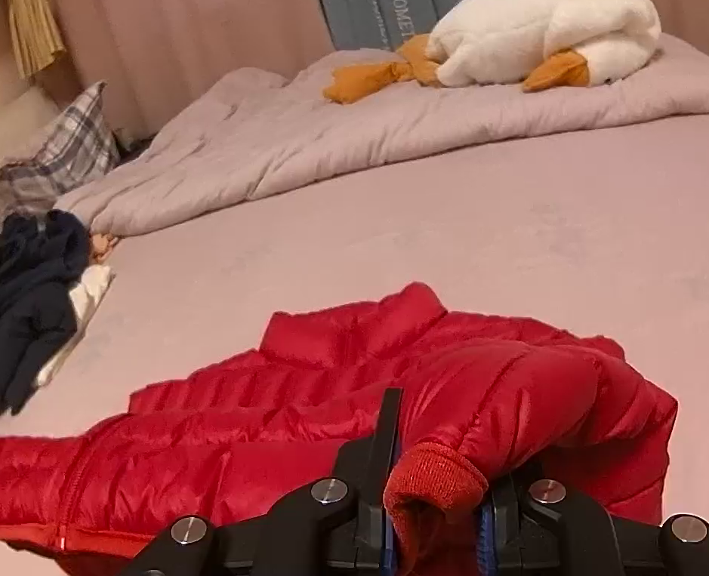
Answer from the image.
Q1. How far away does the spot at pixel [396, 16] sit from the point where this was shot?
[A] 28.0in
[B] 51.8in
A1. B

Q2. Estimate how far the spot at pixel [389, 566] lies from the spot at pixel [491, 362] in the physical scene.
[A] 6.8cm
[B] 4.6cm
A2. B

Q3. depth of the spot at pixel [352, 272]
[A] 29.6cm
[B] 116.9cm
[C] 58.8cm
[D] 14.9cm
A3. C

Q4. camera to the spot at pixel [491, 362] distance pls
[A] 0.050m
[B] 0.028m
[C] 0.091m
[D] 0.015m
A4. C

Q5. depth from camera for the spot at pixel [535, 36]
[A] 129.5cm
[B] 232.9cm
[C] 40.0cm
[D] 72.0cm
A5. D

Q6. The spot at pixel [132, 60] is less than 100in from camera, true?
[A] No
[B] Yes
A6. B

